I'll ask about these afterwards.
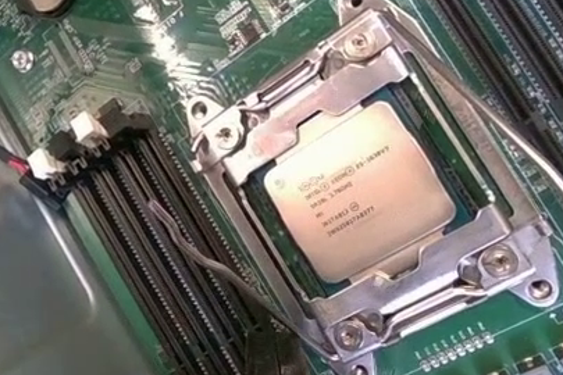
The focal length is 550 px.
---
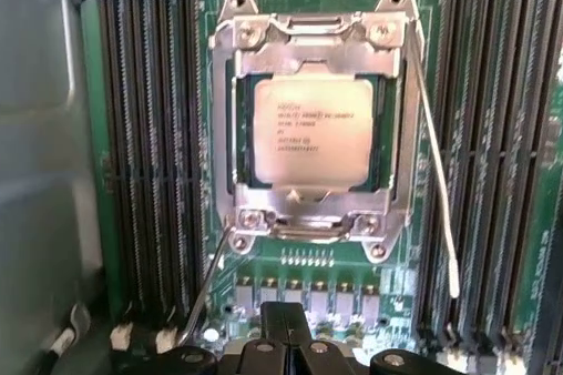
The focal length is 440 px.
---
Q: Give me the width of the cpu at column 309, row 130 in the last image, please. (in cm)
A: 4.3 cm
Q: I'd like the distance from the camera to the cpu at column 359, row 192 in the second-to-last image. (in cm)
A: 15.2 cm
